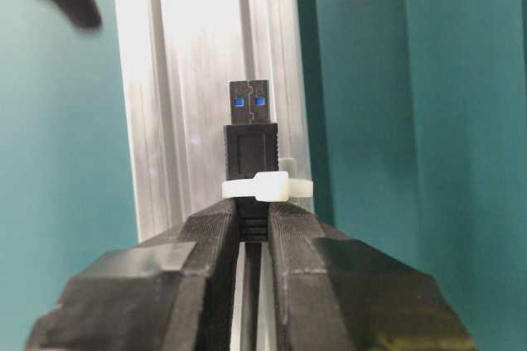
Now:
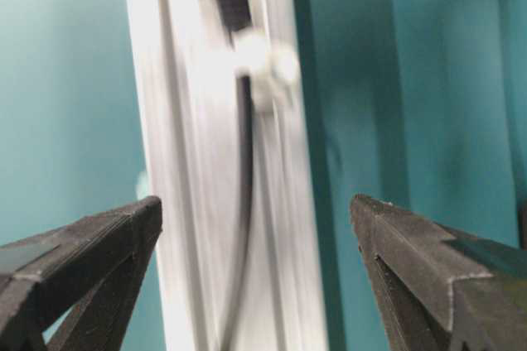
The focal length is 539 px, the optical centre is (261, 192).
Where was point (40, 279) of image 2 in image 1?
on the gripper
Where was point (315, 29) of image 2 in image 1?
[336, 135]
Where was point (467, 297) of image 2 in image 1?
on the gripper
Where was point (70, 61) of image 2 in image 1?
[68, 163]
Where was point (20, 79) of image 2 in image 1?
[13, 181]
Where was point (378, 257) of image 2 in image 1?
on the gripper
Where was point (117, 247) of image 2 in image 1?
on the gripper
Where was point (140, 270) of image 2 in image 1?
on the gripper
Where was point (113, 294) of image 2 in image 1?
on the gripper
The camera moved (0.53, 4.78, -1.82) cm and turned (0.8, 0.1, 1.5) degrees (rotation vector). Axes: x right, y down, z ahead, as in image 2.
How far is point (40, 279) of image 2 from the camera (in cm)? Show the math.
Match in image 1: it moves with the camera, so can't triangulate
Depth by eye ≈ 8.1 cm
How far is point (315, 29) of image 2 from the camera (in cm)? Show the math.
Match in image 1: (336, 135)
Lens distortion: small
Without the rotation = (336, 135) rotated by (-0.8, -0.1, -1.5) degrees = (334, 141)
Shift in y = 141 − 29 = 112 px
Pixels from centre = 141 − 192 = -51 px
Depth = (focal length × move down − pixels from centre × move ahead) / shift = (539 × 4.78 − (-51) × (-1.82)) / 112 = (2576.42 − 92.82) / 112 = 2483.6 / 112 = 22.2 cm
